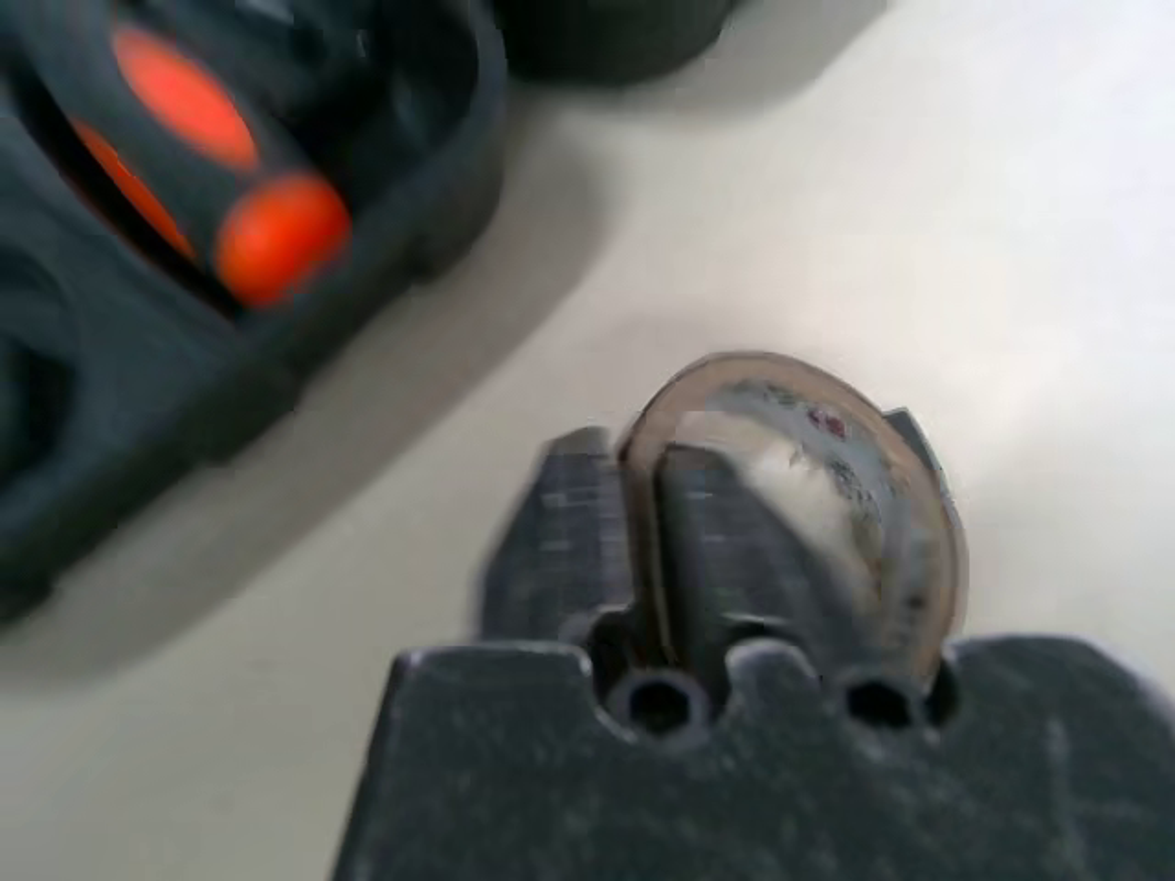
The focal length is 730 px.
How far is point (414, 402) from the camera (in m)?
0.117
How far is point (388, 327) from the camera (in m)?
0.123
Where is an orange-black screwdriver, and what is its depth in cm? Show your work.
Pixel: (206, 166)
Endpoints: (118, 186), (222, 83)
Span in the image = √((222 - 118)² + (186 - 83)²) = 146 px
True span ≈ 2.3 cm
Depth = focal length × true span / span in the image = 730 × 2.3 / 146 = 11.5 cm
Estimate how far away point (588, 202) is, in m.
0.131
